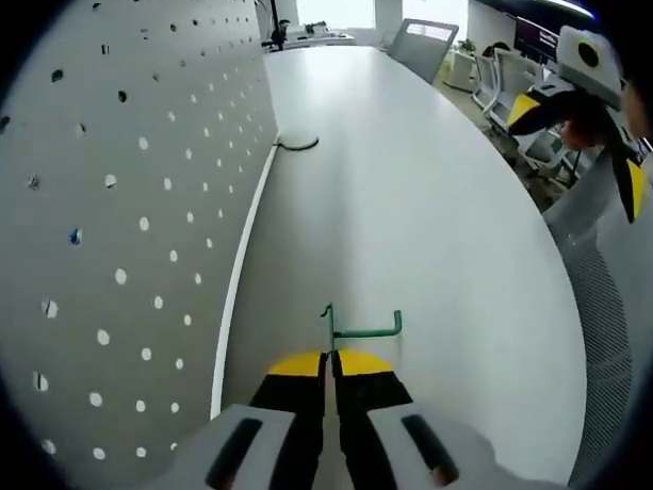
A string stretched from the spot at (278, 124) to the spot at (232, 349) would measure 33 cm.
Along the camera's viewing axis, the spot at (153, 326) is 8 cm out.
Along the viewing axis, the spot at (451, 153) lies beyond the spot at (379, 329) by 12 cm.
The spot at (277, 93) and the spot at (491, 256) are 53 cm apart.
